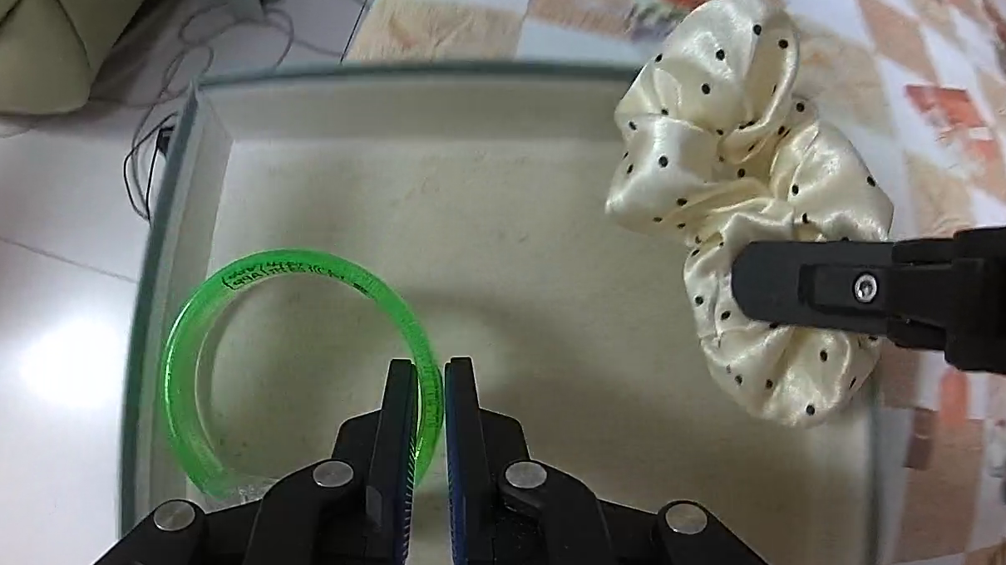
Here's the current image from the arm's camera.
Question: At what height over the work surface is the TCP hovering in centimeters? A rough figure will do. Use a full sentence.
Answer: To bring its tips level with the work surface, the hand must descend 2 centimetres.

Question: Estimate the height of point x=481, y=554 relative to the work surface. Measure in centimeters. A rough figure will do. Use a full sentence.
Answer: Measured up from the work surface, point x=481, y=554 is at 8 centimetres.

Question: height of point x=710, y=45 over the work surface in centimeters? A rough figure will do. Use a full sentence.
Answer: Relative to the work surface, the height of point x=710, y=45 is 7 centimetres.

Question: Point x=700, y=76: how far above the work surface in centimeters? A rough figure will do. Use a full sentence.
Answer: Relative to the work surface, the height of point x=700, y=76 is 7 centimetres.

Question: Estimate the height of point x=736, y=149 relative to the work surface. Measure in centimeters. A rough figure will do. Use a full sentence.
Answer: Point x=736, y=149 is 6 centimetres above the work surface.

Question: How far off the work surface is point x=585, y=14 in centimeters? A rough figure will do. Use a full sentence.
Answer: Point x=585, y=14 is 0 centimetres above the work surface.

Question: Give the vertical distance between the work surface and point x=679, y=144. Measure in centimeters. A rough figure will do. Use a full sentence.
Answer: Measured up from the work surface, point x=679, y=144 is at 6 centimetres.

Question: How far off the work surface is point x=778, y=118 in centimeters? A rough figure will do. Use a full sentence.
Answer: Relative to the work surface, the height of point x=778, y=118 is 7 centimetres.

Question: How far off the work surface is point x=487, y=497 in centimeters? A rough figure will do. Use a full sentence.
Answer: Measured up from the work surface, point x=487, y=497 is at 7 centimetres.

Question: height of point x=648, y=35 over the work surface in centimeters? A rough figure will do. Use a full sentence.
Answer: Measured up from the work surface, point x=648, y=35 is at 0 centimetres.

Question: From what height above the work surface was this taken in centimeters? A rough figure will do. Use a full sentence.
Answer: The lens's height over the work surface is 16 centimetres.

